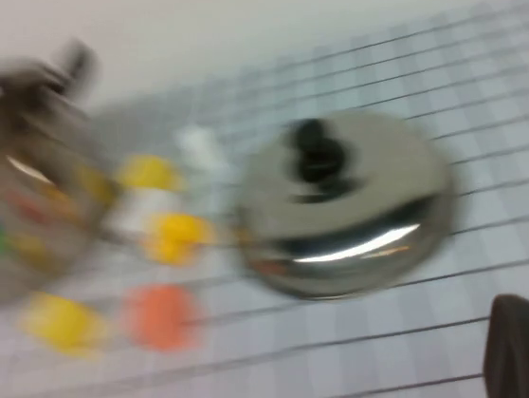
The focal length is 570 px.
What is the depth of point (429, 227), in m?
0.42
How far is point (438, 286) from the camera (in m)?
0.40
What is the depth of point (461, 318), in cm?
37.9
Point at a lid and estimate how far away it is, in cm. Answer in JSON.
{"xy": [346, 199], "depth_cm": 45.9}
